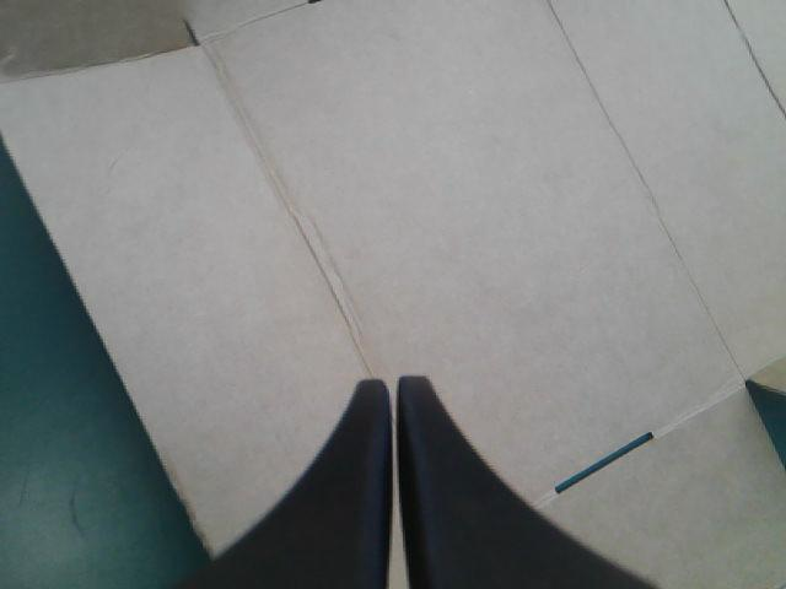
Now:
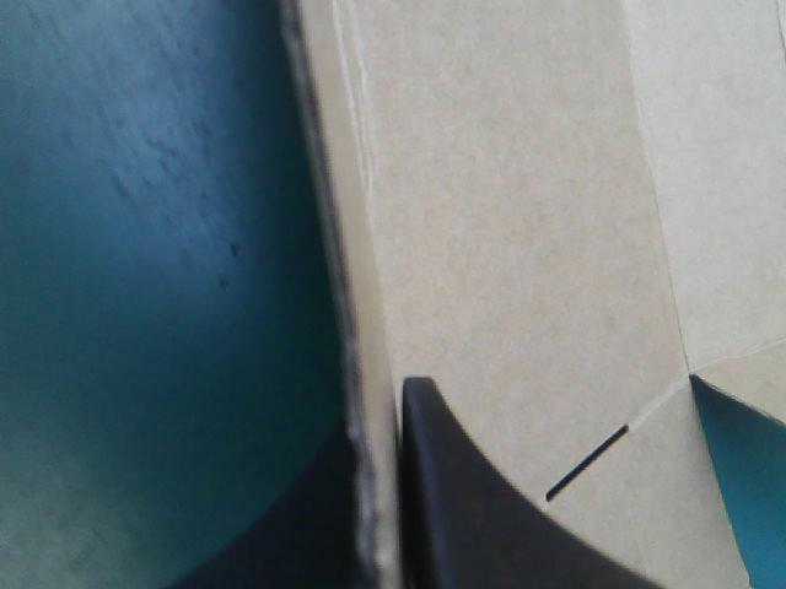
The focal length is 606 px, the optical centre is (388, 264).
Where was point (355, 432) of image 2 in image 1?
on the gripper
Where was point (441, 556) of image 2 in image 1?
on the gripper
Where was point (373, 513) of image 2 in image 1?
on the gripper
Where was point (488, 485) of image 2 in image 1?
on the gripper
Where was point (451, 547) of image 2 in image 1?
on the gripper
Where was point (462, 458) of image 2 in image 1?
on the gripper
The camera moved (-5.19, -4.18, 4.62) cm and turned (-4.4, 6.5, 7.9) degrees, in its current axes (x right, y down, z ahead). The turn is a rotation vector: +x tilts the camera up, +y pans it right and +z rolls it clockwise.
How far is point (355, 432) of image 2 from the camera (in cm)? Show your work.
In image 1: it moves with the camera, so can't triangulate
Depth ≈ 9.4 cm
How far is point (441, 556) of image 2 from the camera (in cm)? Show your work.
In image 1: it moves with the camera, so can't triangulate
Depth ≈ 6.3 cm
